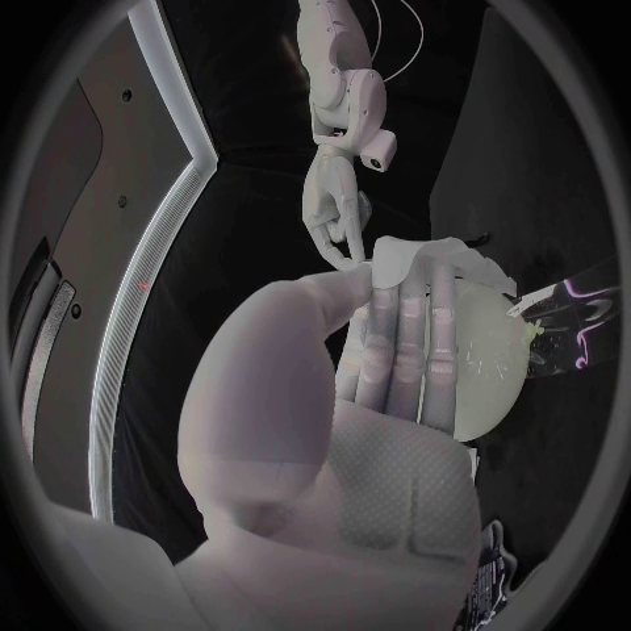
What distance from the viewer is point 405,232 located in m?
0.817

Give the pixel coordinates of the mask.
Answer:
(418, 258)

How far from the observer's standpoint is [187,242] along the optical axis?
0.981 meters

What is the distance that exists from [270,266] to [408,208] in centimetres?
77.4

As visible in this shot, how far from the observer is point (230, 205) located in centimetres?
100.2

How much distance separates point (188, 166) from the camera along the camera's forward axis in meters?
0.925

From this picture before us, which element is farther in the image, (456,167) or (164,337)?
(164,337)

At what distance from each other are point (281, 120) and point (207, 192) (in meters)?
0.703

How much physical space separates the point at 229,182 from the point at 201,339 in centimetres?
91.8

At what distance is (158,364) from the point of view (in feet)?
2.601

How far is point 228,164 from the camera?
1.131 metres

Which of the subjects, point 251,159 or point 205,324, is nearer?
point 205,324

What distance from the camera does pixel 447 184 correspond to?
40.6cm

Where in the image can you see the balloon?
[489, 358]

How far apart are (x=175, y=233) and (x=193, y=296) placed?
0.541m

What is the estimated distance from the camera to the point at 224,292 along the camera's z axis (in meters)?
0.849

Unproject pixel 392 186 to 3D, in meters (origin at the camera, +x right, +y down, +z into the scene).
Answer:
(0.418, -0.587, 0.850)

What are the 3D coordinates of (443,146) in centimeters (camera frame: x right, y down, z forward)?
(66.6, -72.3, 64.3)

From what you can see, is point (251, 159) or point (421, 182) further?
point (251, 159)
